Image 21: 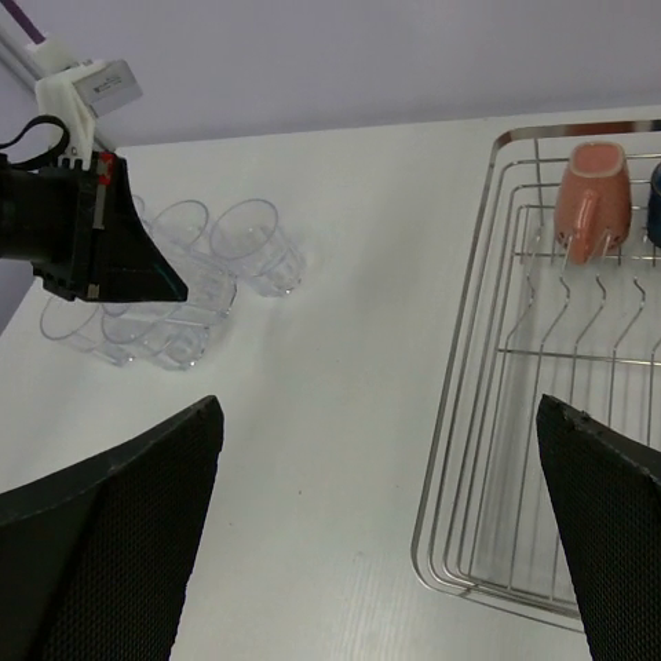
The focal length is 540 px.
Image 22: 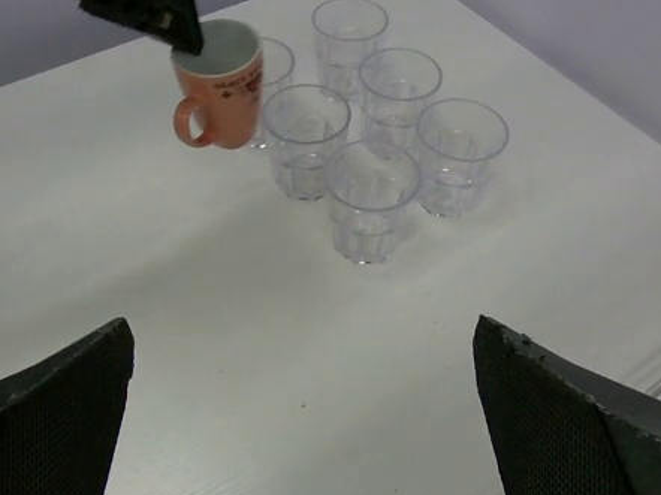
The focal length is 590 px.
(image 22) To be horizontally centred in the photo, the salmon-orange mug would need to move right.
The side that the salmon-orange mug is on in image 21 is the right.
